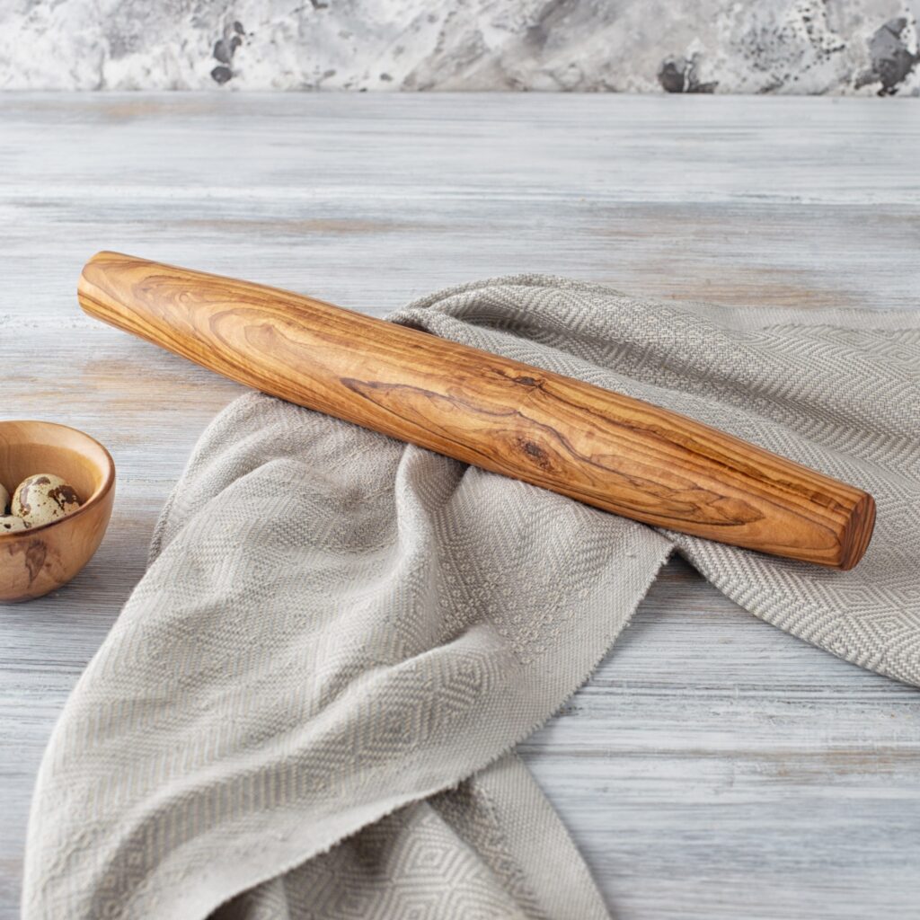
For the speckled egg at (x=43, y=499), the width is 2.3 cm.
A string stretched from the olive wood rolling pin at (x=487, y=412) to the speckled egg at (x=43, y=499) would measure 21.8 cm.
The range from the camera to the olive wood rolling pin at (x=487, y=412) is 85.6 cm.
Width-wise, the olive wood rolling pin at (x=487, y=412) comes in at 5.2 cm.
The camera is separated from the speckled egg at (x=43, y=499) by 78.2 cm.
The maximum extent of the olive wood rolling pin at (x=487, y=412) is roughly 41.1 cm.
